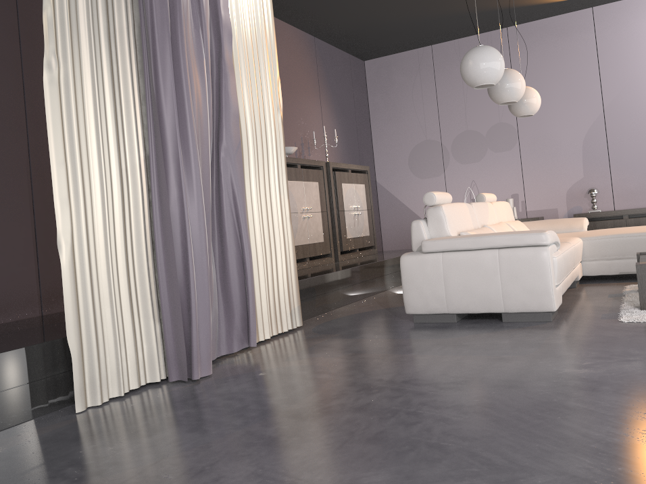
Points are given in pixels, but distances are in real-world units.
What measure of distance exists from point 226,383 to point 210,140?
1.29 m

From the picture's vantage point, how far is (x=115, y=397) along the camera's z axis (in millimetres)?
2727

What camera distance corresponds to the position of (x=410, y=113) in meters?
8.19

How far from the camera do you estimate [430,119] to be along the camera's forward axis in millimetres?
8070

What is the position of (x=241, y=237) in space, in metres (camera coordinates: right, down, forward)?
(-0.45, -0.03, 3.34)

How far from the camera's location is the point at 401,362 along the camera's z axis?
113 inches

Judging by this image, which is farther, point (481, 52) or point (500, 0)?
point (500, 0)

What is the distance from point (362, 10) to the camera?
6.42 m

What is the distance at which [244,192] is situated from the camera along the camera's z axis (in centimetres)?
340

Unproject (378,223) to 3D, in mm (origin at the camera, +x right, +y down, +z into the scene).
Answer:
(789, -270, 8475)

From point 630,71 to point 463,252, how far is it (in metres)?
4.66

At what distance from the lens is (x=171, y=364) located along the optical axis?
288 cm

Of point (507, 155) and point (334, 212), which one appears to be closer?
point (334, 212)

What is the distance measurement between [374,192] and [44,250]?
5338 mm

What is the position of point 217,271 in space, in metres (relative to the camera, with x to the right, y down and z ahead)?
(-0.59, 0.16, 3.35)

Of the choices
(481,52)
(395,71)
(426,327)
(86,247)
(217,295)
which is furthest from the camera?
(395,71)

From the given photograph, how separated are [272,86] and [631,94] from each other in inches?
194

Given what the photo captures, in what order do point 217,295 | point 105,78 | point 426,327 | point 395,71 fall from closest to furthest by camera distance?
1. point 105,78
2. point 217,295
3. point 426,327
4. point 395,71

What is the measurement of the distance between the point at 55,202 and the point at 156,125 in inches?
23.3

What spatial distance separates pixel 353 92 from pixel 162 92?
17.9ft

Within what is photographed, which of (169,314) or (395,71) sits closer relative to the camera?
(169,314)

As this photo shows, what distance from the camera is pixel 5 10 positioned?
358 cm

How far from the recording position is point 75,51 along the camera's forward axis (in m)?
2.61
